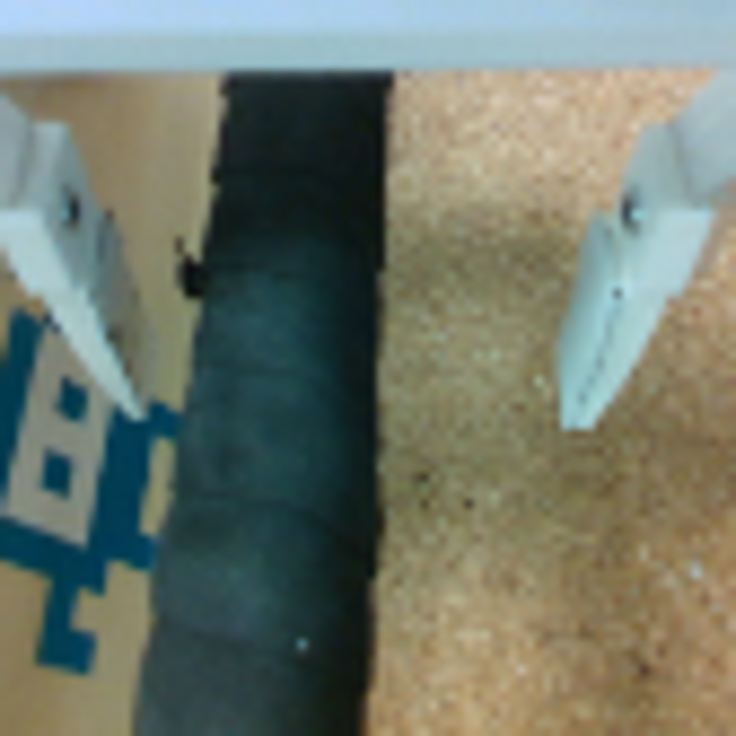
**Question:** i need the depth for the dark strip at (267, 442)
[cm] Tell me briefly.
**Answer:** Estimated at 11.6 cm.

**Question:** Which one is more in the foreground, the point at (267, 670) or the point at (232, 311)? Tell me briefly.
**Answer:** Pretty sure it's the point at (267, 670).

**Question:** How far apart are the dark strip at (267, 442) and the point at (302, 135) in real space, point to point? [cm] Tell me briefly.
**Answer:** roughly 4.9 cm

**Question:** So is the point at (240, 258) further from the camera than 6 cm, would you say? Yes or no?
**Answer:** Yes.

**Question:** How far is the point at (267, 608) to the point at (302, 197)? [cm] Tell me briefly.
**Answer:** My estimate is 5.9 cm.

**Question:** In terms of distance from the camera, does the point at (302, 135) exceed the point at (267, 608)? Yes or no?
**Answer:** Yes.

